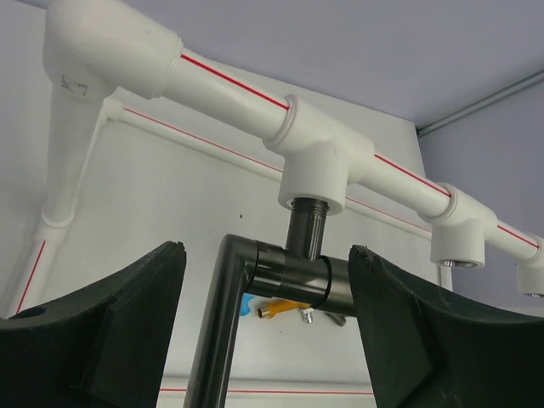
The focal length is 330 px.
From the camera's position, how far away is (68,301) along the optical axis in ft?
0.269

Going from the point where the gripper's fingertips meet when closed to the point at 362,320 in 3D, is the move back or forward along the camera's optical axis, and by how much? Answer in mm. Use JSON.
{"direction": "back", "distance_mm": 27}

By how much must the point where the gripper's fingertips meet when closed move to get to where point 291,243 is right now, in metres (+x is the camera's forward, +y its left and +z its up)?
(0.028, -0.013, -0.002)

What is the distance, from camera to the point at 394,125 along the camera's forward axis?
970 mm

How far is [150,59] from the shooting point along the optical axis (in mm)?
142

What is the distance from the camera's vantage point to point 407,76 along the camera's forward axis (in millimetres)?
792

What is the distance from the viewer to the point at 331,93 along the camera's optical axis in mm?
837

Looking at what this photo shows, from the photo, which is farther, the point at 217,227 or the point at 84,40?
the point at 217,227

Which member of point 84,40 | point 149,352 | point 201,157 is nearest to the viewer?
point 149,352

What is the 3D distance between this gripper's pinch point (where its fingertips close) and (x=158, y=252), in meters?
0.046

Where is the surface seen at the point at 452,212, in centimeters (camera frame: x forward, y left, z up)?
(24.2, -13.1, -0.5)

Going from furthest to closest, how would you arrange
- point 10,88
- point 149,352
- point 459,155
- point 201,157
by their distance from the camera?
point 459,155
point 201,157
point 10,88
point 149,352

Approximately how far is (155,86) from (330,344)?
0.608 metres

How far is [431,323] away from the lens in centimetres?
7.1

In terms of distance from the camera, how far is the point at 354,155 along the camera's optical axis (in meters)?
0.196

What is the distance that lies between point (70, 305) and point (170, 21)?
23.97 inches

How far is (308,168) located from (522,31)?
2.499 feet

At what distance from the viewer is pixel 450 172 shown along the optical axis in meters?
0.990

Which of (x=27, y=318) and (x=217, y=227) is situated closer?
(x=27, y=318)

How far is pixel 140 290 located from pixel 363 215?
0.733 metres

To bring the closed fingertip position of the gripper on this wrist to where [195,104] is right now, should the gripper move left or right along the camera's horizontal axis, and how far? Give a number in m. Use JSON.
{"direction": "left", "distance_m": 0.034}

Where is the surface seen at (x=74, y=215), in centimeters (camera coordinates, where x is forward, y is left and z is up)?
(45.8, 27.5, -1.3)

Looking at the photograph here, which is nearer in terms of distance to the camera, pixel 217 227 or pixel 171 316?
pixel 171 316

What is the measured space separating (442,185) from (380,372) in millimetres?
186

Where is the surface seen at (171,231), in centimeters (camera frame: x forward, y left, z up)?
(52.8, 16.1, -4.1)

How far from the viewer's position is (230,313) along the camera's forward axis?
0.156m

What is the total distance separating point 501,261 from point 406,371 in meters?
0.951
